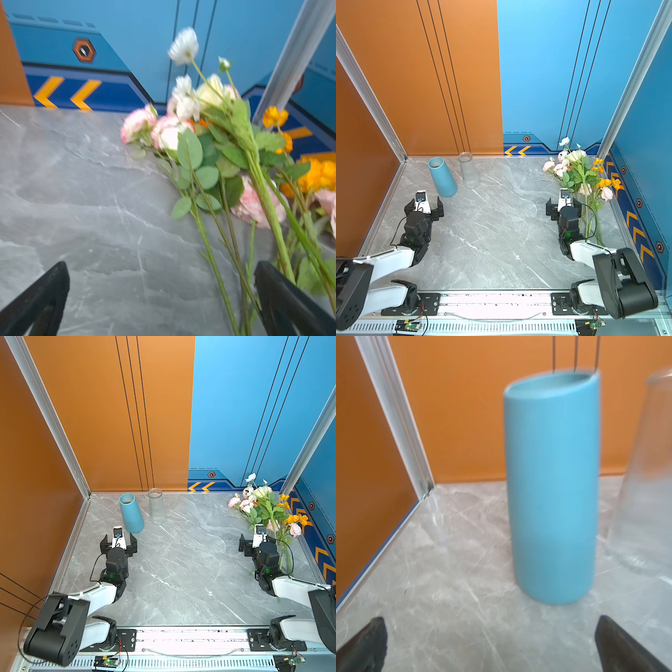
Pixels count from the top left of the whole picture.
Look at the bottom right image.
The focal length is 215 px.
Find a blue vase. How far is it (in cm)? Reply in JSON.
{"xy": [552, 490], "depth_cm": 17.2}
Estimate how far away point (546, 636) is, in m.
0.229
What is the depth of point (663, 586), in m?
0.249
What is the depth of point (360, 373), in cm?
41.2
